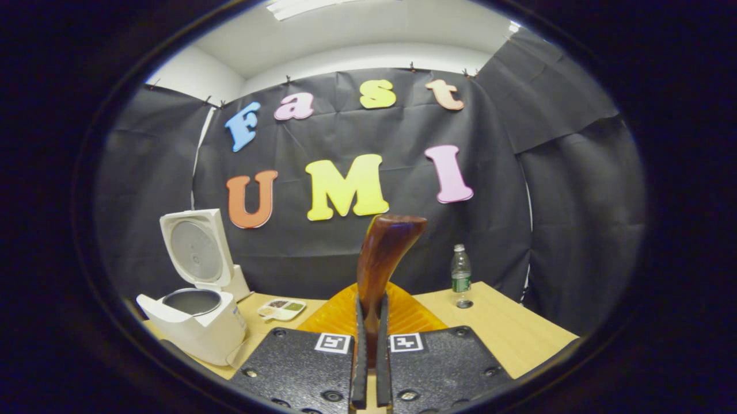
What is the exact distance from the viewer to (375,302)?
4.18 inches

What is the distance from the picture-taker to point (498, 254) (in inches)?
27.79

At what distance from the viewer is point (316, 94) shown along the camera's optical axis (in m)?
0.856

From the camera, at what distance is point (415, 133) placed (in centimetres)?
79.7

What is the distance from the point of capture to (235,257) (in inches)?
29.04

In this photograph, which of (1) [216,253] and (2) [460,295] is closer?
(1) [216,253]

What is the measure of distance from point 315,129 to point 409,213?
661mm

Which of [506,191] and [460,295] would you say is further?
[506,191]

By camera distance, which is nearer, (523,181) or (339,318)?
(339,318)

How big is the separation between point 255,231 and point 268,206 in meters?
0.150

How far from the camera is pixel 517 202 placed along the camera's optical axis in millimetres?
696

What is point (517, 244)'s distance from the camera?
2.250 feet

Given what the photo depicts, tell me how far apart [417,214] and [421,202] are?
61mm

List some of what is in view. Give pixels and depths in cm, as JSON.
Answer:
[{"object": "glossy brown wooden spoon", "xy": [382, 259], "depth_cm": 9.8}]

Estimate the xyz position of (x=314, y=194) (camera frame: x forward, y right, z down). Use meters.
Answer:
(0.792, -0.243, -0.085)

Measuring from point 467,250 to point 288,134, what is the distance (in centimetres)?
109.4

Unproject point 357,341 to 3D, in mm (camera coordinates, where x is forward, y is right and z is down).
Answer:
(68, -6, 72)

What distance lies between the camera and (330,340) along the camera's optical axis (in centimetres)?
6.2
